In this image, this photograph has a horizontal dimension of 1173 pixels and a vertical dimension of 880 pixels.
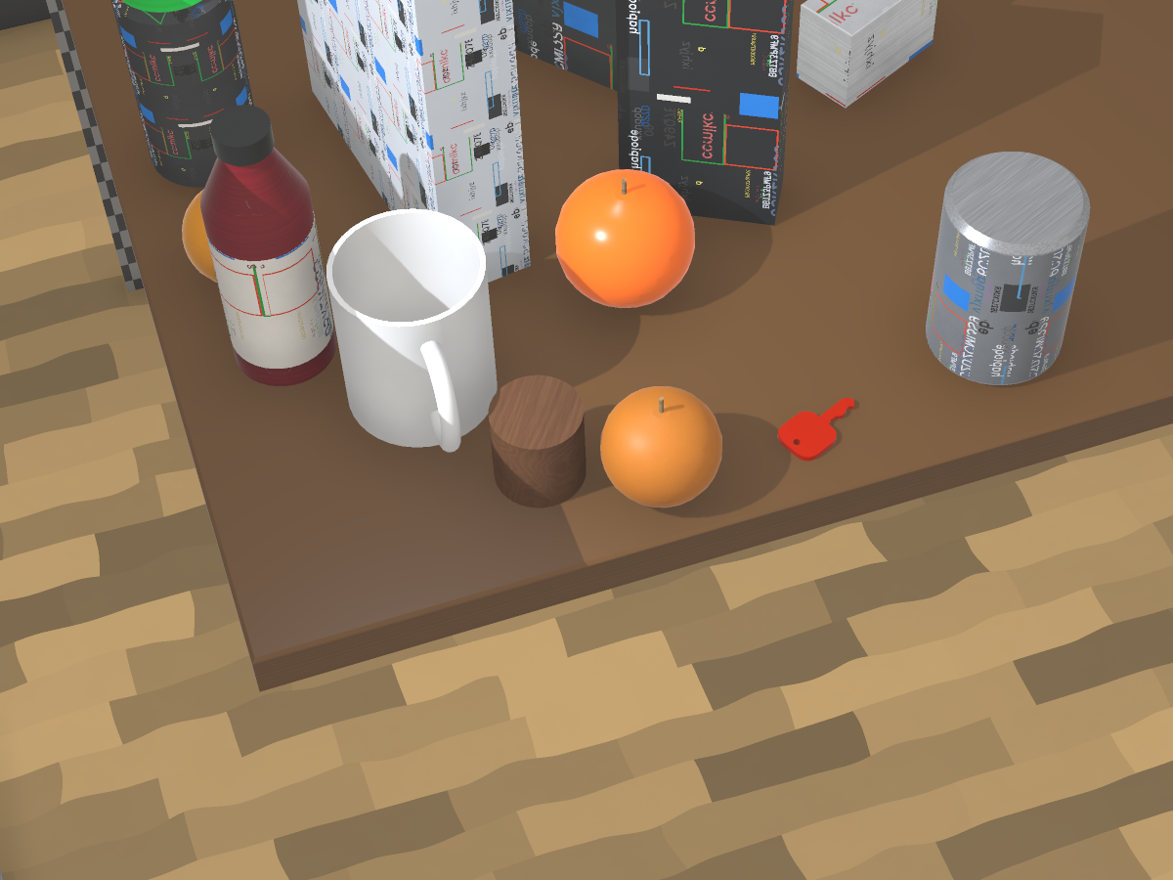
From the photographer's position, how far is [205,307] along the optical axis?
1.249 meters

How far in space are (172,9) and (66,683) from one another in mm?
1103

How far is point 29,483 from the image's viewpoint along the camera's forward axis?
7.576 feet

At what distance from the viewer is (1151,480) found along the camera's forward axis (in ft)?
7.456

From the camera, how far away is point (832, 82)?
1.329 m

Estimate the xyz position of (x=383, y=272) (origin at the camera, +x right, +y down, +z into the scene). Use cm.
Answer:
(-10.8, -8.9, 118.5)

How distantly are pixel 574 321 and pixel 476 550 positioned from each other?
16.3 centimetres

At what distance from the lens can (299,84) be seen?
136.1 cm

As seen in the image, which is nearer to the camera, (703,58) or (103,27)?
(703,58)

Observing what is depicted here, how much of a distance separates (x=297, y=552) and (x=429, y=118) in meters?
0.233

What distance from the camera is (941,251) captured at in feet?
3.788

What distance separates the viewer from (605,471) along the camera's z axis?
44.91 inches

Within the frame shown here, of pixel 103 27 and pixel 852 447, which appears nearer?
pixel 852 447

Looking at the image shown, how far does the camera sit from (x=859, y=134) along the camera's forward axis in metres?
1.321

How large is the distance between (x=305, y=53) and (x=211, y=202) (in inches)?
11.17

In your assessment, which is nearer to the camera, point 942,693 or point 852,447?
point 852,447

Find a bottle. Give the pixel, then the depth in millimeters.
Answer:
(266,253), 1130 millimeters

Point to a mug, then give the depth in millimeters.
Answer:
(416,358), 1126 millimeters

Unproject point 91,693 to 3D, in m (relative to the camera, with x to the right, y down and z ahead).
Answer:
(-0.478, 0.245, 2.148)
